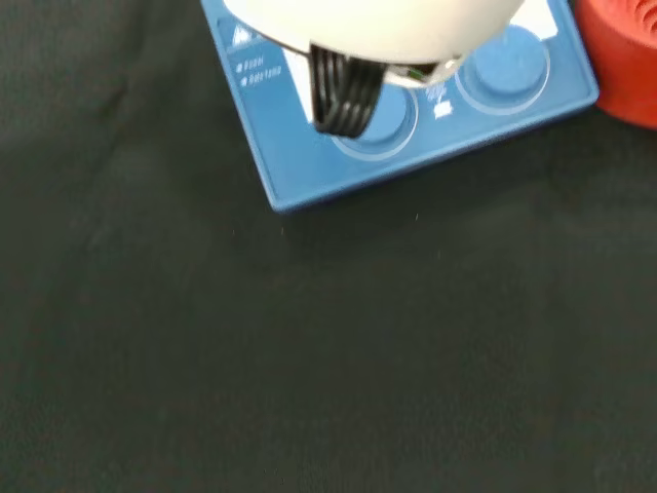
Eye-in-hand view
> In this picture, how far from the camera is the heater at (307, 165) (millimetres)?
About 298 mm.
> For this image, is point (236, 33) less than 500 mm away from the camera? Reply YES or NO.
YES.
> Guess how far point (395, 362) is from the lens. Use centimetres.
About 28.8 cm.
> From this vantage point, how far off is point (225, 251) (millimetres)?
About 320 mm.
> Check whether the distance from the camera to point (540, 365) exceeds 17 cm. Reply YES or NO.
YES.
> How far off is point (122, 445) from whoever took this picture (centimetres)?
About 29.2 cm.
